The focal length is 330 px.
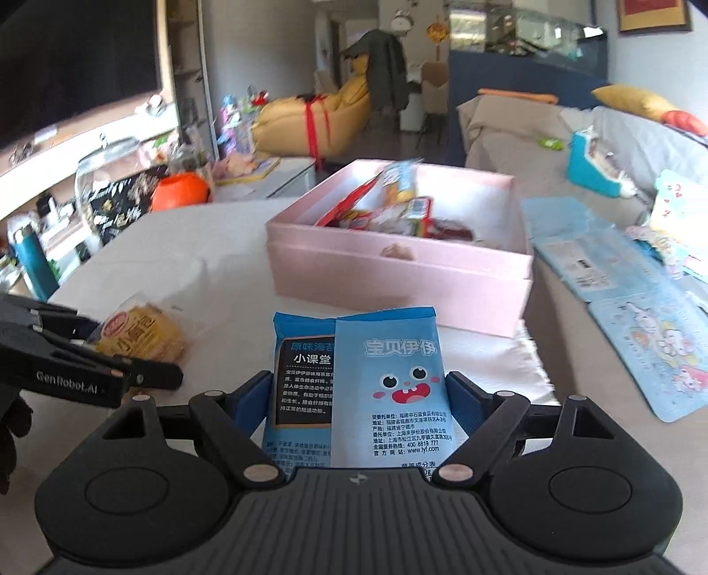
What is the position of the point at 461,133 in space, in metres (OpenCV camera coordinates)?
(0.560, -0.905, 1.580)

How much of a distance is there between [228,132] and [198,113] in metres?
0.52

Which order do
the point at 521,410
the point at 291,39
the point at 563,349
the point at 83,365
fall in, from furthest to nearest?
the point at 291,39 > the point at 563,349 > the point at 83,365 > the point at 521,410

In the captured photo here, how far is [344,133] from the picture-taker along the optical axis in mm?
1717

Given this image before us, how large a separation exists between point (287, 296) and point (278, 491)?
0.23 metres

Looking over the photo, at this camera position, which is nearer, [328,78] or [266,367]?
[266,367]

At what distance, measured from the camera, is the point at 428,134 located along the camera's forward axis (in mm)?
3304

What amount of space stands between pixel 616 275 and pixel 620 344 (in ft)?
0.53

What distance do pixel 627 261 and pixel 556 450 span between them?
556mm

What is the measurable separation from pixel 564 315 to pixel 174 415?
0.43 metres

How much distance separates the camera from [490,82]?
1357 millimetres

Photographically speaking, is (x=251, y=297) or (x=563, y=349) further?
(x=563, y=349)

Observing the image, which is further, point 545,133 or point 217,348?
point 545,133

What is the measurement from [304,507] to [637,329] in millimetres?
448

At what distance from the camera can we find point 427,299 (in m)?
0.23

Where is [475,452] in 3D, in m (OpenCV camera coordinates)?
(0.025, 0.033, 0.062)

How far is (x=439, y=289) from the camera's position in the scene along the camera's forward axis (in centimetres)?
21.7

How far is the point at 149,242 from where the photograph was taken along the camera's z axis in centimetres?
38.7

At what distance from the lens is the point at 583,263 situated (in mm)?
438

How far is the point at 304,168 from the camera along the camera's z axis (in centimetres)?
103.6

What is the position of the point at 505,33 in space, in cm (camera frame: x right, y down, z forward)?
(85.5, -154.9, 131.1)

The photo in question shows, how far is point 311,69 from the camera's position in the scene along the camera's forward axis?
412.3 centimetres

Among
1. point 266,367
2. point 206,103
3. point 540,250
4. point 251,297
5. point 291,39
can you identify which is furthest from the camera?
point 291,39
